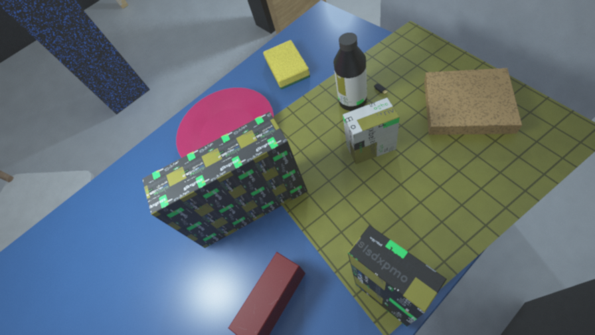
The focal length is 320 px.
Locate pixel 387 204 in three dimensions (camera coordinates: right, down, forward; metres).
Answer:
(0.148, 0.061, 0.531)

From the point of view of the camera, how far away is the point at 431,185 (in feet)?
1.74

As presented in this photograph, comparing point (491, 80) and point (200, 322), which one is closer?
point (200, 322)

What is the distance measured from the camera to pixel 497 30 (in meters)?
0.81

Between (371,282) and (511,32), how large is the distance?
2.519ft

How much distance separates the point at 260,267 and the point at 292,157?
0.626ft

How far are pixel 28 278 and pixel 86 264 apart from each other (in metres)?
0.12

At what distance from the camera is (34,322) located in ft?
1.82

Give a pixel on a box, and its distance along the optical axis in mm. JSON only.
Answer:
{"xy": [371, 130], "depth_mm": 505}

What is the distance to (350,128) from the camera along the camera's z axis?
19.92 inches

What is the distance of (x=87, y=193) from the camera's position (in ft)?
2.21

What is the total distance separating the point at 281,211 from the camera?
1.854ft

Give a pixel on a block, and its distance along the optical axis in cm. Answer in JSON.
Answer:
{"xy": [268, 298], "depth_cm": 44.6}

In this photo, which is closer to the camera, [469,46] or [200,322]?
[200,322]

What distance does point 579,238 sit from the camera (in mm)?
1244

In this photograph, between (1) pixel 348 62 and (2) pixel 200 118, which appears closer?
(1) pixel 348 62

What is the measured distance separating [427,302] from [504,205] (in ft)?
0.96

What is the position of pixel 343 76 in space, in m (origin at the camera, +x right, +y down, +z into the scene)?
(0.081, -0.159, 0.563)

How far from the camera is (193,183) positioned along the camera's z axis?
43.1 cm
